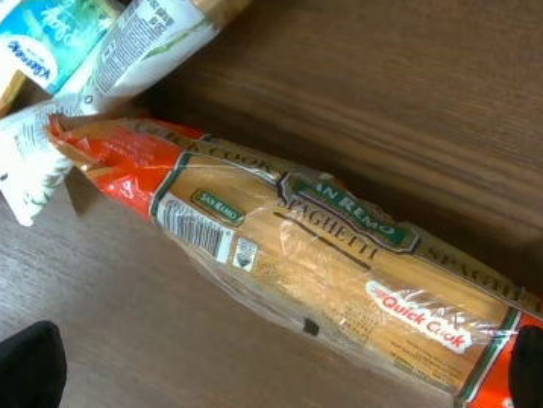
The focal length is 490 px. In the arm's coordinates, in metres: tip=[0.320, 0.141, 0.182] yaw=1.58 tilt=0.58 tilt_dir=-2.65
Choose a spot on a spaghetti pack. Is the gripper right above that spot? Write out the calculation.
Spaghetti pack: pixel (326, 270)
Where the gripper would land: (371, 269)
Gap right in the image ≈ -0.021 m
Gap up in the image ≈ -0.002 m
Image right, in the arm's axes = (cos(yaw), sin(yaw)) = (cos(1.58), sin(1.58)) = (-0.009, 1.000)
Image up, in the arm's axes = (-sin(yaw), cos(yaw)) = (-1.000, -0.009)
Move = gap right × image right + gap up × image up = -0.021 × (-0.009, 1.000) + (-0.002) × (-1.000, -0.009) = (0.002, -0.021) m
New position = tip + move = (0.320, 0.141) + (0.002, -0.021) = (0.322, 0.120) m
Length of the move = √(0.002² + (-0.021)²) = 0.021 m
Lined up (within 0.02 m)? 0.021 ≥ 0.02, so no
